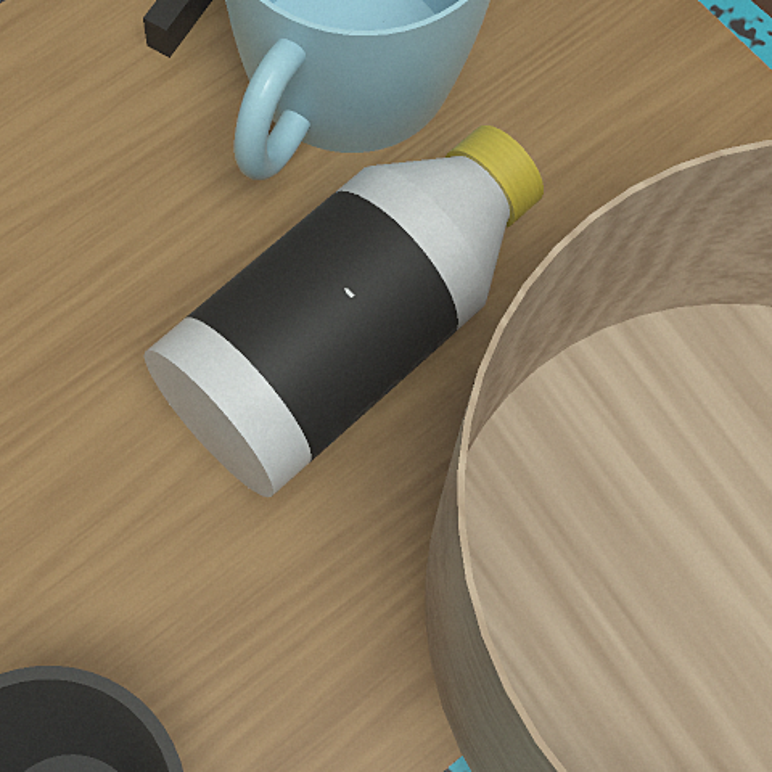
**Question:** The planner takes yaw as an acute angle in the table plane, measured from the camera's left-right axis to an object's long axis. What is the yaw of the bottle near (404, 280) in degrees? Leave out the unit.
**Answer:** 44

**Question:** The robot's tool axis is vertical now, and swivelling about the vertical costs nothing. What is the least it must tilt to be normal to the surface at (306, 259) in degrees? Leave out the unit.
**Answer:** 22

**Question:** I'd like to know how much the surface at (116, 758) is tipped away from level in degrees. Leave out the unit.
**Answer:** 72

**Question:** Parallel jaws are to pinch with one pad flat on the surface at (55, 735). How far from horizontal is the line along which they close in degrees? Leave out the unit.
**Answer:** 17

